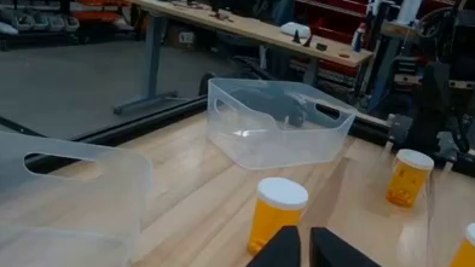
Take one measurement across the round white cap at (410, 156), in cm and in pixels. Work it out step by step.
Real span ≈ 4.7 cm
Edges: (398, 151), (433, 167)
Span in the image = √((433 − 398)² + (167 − 151)²) = 38 px
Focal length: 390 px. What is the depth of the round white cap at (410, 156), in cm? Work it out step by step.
Depth = focal length × real span / span in the image = 390 × 4.7 / 38 = 48.2 cm
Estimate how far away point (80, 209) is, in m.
0.35
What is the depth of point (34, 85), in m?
2.78
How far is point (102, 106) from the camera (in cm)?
269.9
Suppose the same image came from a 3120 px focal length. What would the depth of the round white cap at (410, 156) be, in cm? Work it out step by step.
Depth = focal length × real span / span in the image = 3120 × 4.7 / 38 = 385.9 cm
